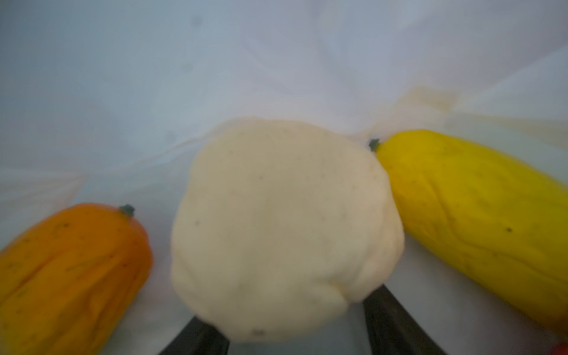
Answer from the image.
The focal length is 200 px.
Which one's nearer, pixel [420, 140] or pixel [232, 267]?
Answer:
Pixel [232, 267].
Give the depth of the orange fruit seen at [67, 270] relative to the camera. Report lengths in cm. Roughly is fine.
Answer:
Around 7cm.
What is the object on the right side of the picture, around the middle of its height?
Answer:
It is a long yellow fruit or vegetable, like a squash, with a dark stem end.
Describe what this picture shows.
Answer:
A lumpy cream-coloured object is in front of a dark gripper, with an orange and a yellow fruit or vegetable on either side against a pale, wrinkled sheet.
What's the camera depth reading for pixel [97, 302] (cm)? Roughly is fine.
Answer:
Around 7cm.
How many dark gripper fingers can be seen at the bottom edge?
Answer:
Two fingers
